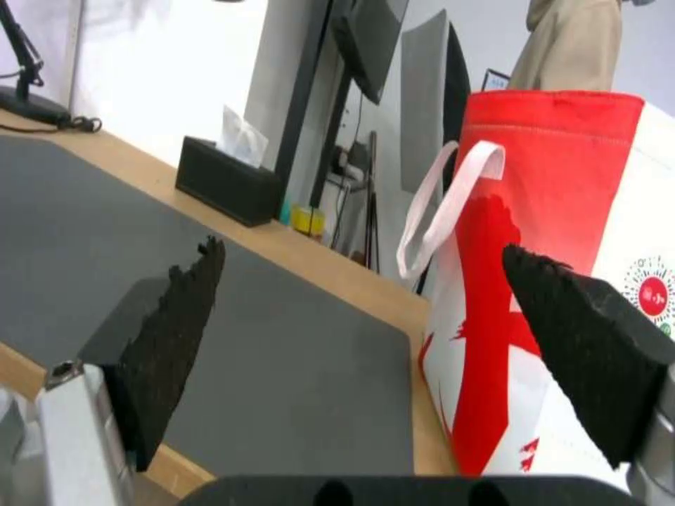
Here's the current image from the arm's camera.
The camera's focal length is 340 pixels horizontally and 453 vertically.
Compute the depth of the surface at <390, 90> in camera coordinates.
287.8 cm
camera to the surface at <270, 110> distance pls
106.7 cm
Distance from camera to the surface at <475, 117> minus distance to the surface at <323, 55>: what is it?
-91.5 cm
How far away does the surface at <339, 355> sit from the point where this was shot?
48.4 cm
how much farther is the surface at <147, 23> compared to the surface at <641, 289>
70.4 cm
